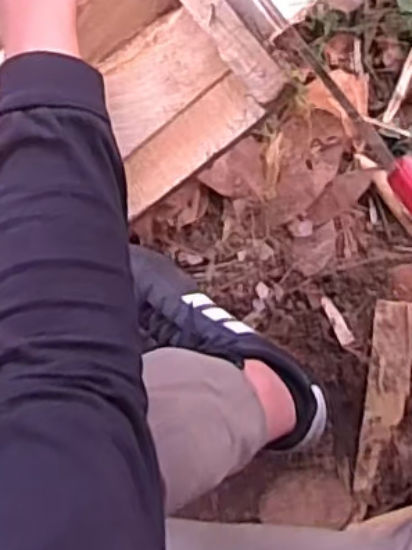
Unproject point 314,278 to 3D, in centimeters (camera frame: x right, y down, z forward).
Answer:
(10.9, 0.1, 79.5)

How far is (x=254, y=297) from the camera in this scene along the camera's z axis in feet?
2.628

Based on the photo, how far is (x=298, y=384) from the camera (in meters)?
0.744

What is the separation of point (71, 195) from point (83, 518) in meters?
0.168

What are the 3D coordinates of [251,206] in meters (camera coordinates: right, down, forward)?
(0.046, -0.070, 0.783)

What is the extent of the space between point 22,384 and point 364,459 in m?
0.483

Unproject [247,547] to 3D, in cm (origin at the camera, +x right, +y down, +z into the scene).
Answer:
(2.7, 16.5, 52.7)

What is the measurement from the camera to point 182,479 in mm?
593

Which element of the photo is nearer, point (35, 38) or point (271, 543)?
point (35, 38)

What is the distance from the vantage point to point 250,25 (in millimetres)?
460

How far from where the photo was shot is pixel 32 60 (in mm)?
457

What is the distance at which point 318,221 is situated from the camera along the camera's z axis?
783 millimetres

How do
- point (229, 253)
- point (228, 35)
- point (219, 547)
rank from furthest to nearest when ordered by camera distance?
point (229, 253) → point (219, 547) → point (228, 35)

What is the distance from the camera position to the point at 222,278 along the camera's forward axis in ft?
2.637

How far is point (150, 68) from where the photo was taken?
1.578ft

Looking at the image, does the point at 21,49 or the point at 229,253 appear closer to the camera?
the point at 21,49

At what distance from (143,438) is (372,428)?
0.431m

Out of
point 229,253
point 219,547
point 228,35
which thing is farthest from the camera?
point 229,253

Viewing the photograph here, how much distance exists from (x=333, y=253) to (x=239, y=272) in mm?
97

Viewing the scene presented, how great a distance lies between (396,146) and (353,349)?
0.676ft

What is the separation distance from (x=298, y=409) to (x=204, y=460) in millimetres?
148

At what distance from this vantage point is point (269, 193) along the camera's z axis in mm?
779

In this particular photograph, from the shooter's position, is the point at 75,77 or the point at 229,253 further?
the point at 229,253
